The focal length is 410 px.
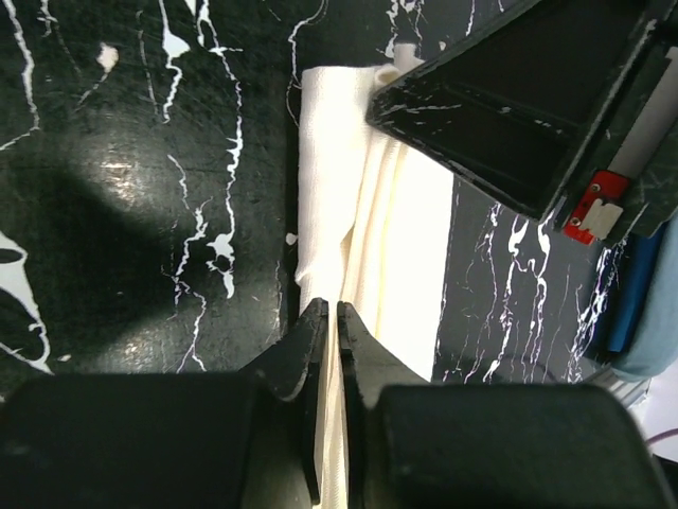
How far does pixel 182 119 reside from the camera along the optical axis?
0.460ft

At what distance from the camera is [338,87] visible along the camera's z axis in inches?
6.21

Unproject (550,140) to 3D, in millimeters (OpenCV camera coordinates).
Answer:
(61, -34, 119)

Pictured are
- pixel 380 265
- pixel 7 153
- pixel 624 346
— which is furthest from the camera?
pixel 624 346

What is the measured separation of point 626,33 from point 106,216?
15.6 cm

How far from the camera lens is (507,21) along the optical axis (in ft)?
0.389

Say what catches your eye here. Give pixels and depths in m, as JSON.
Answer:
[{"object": "napkin", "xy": [403, 244], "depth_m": 0.196}]

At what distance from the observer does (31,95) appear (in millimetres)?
114

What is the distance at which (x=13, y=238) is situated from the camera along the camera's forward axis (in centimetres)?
11.9

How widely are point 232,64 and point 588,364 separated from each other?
48.4 cm

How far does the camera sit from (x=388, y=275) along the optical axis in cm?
19.3

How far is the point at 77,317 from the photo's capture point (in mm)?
135

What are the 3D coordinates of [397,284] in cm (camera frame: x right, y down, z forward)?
(2.8, 1.3, 20.0)

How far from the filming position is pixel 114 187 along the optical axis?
0.133 meters

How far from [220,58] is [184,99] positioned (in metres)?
0.020

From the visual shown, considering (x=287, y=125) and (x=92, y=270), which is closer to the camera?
(x=92, y=270)

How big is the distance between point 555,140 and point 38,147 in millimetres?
149

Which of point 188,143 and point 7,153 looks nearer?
point 7,153
